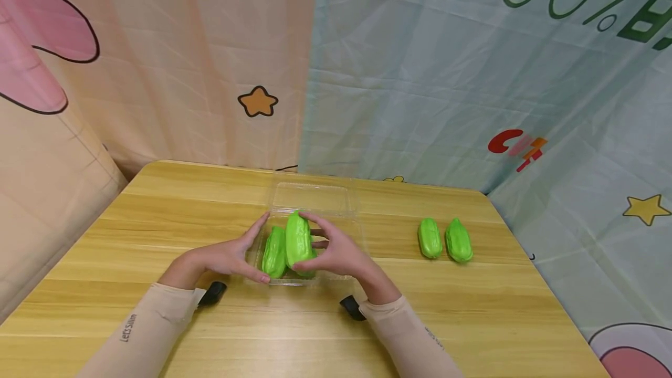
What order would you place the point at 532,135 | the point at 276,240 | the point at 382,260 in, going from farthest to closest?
the point at 532,135 > the point at 382,260 > the point at 276,240

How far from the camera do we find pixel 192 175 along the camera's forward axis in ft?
2.074

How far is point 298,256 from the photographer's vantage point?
409mm

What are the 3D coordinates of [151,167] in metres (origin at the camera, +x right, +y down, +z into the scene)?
(-0.479, -0.061, 0.625)

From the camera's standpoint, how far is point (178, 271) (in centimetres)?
36.4

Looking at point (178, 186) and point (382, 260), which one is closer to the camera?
point (382, 260)

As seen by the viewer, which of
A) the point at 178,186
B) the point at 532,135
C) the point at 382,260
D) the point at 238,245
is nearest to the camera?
the point at 238,245

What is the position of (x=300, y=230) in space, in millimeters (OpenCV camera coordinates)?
(-66, 81, 430)

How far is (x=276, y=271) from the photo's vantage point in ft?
1.461

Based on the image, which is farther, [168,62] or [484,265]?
[484,265]

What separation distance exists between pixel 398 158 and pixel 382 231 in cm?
24.2

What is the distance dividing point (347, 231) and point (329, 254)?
0.180 m

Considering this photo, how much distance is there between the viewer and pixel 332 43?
0.465 metres

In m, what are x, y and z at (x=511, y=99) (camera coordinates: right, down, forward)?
(0.412, -0.237, 0.580)

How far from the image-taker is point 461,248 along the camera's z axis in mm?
555

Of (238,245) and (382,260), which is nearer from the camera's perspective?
(238,245)

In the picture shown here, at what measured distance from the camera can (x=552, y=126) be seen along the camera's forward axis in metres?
0.647

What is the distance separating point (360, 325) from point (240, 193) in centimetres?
42.8

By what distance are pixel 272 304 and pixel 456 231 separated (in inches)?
17.70

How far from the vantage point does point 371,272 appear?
37.1cm

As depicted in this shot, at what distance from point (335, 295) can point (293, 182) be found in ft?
1.131

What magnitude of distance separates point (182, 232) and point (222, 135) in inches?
10.95

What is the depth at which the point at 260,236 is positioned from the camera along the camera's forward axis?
0.488 metres
